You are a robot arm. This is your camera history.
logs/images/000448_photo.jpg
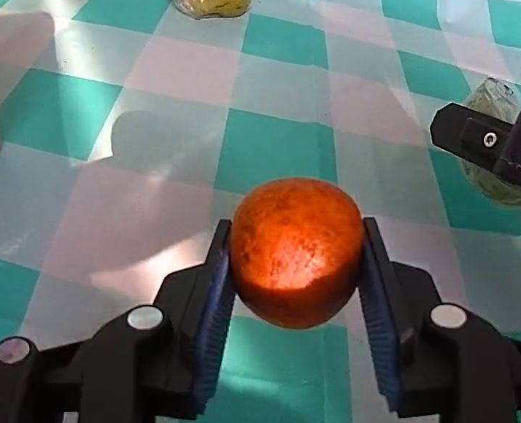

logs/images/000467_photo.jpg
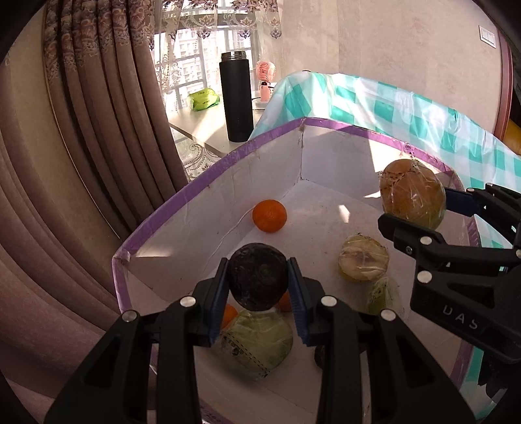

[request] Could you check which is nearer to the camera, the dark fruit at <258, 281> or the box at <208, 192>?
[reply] the dark fruit
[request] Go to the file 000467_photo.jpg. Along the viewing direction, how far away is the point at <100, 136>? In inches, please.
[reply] About 17.6 inches.
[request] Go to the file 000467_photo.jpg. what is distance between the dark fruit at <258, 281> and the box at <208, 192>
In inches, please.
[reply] Best guess: 4.8 inches.
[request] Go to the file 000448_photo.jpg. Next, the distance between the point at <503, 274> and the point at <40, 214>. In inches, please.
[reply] Looks like 8.1 inches.
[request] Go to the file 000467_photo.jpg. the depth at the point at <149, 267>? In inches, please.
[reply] About 6.1 inches from the camera.
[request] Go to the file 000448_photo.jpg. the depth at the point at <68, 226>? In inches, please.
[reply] Its depth is about 6.5 inches.
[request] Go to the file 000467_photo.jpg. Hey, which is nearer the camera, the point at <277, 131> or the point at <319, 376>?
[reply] Going with the point at <319, 376>.
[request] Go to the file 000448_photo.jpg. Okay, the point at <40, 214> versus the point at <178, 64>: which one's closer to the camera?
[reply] That would be the point at <40, 214>.
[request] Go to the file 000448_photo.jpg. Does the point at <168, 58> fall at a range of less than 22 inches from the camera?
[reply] Yes.
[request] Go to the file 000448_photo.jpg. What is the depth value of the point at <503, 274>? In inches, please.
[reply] It's about 7.6 inches away.
